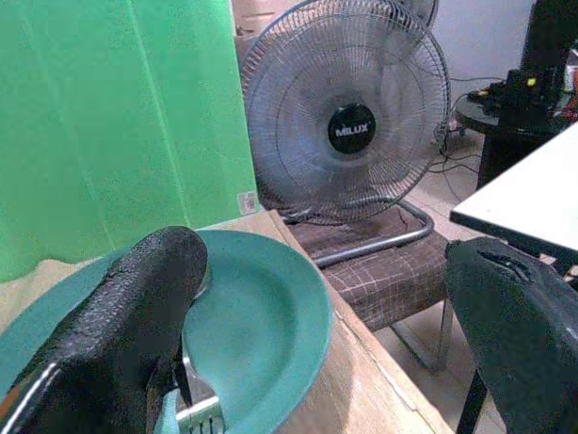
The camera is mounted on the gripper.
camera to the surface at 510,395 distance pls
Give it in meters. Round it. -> About 0.07 metres.
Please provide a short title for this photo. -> Robot Gripper at a Cluttered Workspace
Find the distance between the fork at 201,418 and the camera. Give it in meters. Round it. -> About 0.20 metres.
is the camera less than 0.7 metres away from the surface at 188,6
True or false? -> True.
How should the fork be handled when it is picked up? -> Grasp it by the handle and keep the tines clear of other objects.
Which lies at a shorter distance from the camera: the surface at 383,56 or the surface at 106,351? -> The surface at 106,351.
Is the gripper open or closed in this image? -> Open
